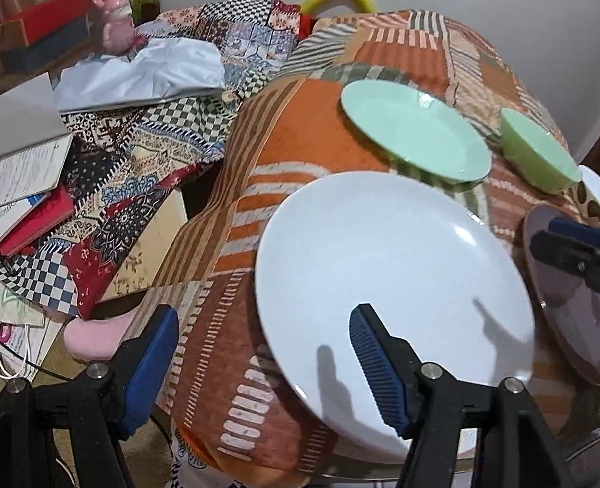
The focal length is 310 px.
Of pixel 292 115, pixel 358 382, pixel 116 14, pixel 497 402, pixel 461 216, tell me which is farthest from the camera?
pixel 116 14

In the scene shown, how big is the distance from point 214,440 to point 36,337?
1.161 ft

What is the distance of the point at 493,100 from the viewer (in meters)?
0.465

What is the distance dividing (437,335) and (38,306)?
1.452 feet

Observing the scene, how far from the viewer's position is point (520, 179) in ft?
0.959

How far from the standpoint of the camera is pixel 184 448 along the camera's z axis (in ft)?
0.626

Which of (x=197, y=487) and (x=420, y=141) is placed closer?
(x=197, y=487)

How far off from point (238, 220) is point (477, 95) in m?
0.516

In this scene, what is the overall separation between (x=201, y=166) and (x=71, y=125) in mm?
322

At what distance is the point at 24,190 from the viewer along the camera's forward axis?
0.322 meters

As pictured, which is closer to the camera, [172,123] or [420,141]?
[420,141]

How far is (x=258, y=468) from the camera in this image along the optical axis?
12.0cm

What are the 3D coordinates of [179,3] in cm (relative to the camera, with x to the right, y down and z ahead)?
(-62.5, -132.5, 119.6)

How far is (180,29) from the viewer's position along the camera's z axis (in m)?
0.763

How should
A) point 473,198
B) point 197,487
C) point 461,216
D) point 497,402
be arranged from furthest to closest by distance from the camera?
point 473,198 > point 461,216 > point 197,487 > point 497,402

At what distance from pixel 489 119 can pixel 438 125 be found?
0.678 feet

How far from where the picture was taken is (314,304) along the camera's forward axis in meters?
0.152

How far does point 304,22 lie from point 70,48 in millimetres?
752

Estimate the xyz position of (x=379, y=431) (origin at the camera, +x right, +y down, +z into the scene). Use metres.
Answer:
(0.036, 0.079, 0.110)

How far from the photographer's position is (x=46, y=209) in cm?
33.8

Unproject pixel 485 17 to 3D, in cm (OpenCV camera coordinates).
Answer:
(106.6, -119.1, 108.0)

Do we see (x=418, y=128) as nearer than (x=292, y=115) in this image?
No

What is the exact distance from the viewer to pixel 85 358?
272 millimetres
